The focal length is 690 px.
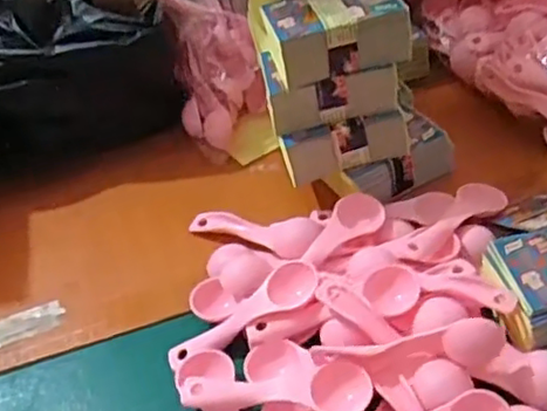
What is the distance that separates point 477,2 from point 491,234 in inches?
10.07

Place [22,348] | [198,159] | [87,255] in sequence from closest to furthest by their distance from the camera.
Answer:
[22,348]
[87,255]
[198,159]

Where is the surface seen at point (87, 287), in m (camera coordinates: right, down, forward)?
(-0.138, 0.061, 0.519)

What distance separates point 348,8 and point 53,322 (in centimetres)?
30.3

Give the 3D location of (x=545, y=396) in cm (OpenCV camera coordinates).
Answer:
(15.9, 11.2, 39.6)

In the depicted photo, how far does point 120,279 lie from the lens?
20.48 inches

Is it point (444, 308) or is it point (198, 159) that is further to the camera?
point (198, 159)

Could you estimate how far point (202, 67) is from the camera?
2.013 feet

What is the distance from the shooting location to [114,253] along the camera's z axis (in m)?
0.542

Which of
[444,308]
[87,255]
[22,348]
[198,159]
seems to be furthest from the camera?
[198,159]

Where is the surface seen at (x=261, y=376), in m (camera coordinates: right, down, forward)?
(-0.007, 0.107, 0.431)

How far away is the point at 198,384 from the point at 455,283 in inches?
6.80

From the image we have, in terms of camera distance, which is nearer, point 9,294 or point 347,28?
point 347,28

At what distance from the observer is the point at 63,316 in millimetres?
502

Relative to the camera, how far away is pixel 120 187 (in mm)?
604

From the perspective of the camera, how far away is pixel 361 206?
50.8 cm

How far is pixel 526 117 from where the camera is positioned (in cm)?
56.8

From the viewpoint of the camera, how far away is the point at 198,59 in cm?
61.4

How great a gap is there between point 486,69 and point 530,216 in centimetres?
15.7

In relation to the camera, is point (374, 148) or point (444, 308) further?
point (374, 148)

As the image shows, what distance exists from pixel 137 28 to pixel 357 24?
0.640 ft

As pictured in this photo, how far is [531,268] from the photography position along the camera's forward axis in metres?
0.433

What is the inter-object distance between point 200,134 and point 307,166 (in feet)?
0.350
